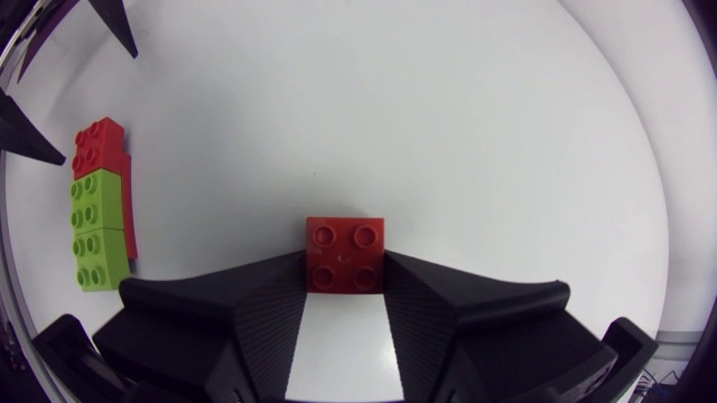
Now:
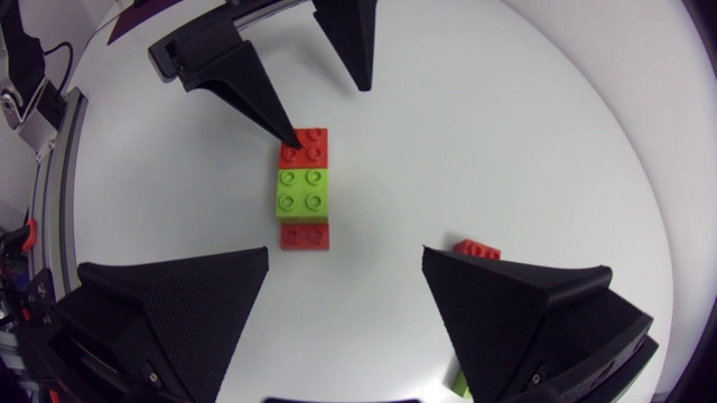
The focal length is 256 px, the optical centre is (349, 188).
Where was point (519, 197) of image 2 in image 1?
[427, 121]
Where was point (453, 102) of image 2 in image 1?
[313, 11]
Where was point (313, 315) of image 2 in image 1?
hidden
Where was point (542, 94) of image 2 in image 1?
out of view
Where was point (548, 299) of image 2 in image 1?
on the gripper
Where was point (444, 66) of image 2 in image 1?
out of view
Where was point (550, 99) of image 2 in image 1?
out of view
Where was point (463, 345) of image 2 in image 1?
on the gripper
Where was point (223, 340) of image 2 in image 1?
on the gripper
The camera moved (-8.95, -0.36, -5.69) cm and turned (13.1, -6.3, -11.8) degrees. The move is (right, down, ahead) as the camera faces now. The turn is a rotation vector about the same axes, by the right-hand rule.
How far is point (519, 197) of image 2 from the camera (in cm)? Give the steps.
Same point in image 1: (427, 121)
Lens distortion: too large to triangulate
Estimated depth ≈ 19.3 cm
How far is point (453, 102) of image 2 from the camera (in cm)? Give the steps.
Same point in image 1: (313, 11)
Lens distortion: too large to triangulate
Estimated depth ≈ 23.1 cm
